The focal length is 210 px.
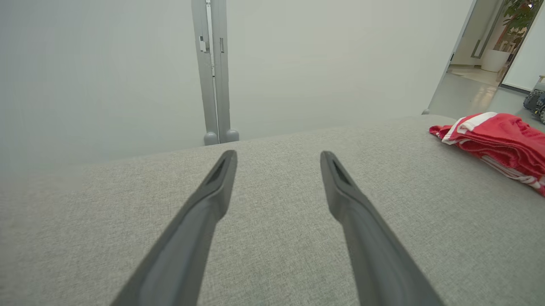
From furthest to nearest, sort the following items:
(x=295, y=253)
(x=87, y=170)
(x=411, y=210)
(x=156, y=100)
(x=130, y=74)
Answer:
(x=156, y=100), (x=130, y=74), (x=87, y=170), (x=411, y=210), (x=295, y=253)

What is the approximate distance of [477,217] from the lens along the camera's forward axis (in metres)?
0.227

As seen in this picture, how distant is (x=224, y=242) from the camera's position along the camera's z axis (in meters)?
0.186

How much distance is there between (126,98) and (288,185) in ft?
1.595

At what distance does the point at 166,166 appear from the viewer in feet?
0.937

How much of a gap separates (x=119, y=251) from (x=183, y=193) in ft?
0.258

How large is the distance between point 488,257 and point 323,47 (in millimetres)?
608

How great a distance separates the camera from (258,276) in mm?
162

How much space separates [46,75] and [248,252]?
1.923 ft

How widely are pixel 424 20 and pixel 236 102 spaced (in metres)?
0.735

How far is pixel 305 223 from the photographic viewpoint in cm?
20.9

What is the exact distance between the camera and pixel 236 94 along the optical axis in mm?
608

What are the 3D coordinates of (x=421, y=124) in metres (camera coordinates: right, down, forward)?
(0.359, -0.052, 0.488)

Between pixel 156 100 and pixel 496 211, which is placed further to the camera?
pixel 156 100

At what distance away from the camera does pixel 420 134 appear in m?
0.420

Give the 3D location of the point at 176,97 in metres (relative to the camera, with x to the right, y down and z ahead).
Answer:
(-0.252, -0.129, 0.553)

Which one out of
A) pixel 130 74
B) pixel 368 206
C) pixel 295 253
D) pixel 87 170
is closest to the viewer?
pixel 368 206

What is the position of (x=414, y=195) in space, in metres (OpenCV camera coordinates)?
(0.176, 0.061, 0.251)

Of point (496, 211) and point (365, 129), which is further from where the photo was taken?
point (365, 129)

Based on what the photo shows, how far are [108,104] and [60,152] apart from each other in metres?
0.182

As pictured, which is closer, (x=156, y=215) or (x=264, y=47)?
(x=156, y=215)

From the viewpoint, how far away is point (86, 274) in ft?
0.505

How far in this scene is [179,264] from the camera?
0.183 feet
